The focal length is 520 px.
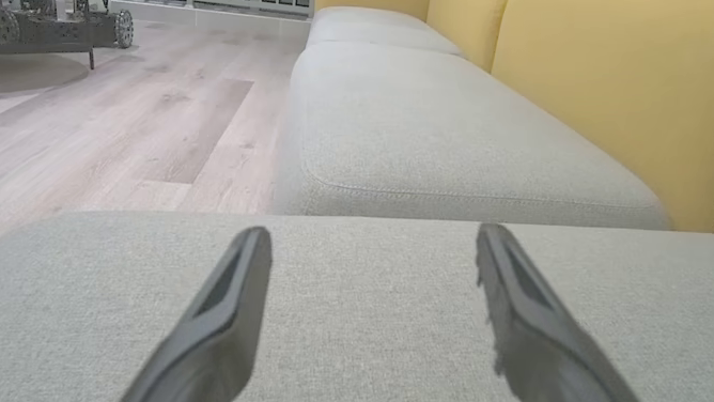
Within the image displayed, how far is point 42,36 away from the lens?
8.522 feet

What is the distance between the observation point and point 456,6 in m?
2.220

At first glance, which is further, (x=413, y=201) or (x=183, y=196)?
(x=183, y=196)

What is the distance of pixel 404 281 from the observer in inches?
15.75

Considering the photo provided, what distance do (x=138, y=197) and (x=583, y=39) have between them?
1.111m

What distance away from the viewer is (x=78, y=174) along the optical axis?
1.385 meters

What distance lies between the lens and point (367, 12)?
249.1cm

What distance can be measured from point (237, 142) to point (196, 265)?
1384mm

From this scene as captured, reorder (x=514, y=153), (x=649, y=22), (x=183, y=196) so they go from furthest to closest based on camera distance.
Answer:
1. (x=183, y=196)
2. (x=649, y=22)
3. (x=514, y=153)

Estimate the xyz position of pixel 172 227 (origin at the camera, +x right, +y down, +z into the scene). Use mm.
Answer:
(-165, 23, 473)

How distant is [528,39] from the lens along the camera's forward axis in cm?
142.6

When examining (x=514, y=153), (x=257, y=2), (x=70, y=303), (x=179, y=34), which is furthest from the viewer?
(x=257, y=2)

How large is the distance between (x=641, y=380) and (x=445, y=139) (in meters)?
0.513

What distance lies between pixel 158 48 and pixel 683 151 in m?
2.820

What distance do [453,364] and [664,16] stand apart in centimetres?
82.2

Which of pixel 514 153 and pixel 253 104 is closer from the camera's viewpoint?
pixel 514 153

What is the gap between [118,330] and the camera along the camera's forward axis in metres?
0.330

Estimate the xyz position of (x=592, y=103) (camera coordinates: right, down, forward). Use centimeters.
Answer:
(48.3, -20.1, 105.1)

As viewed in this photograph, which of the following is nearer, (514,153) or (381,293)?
(381,293)

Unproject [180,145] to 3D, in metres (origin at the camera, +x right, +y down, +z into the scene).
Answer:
(-0.553, -0.174, 1.650)

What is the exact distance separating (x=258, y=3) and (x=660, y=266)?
395.8 cm

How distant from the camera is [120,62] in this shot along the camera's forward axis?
2563 millimetres

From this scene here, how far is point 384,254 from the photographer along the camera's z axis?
440 mm
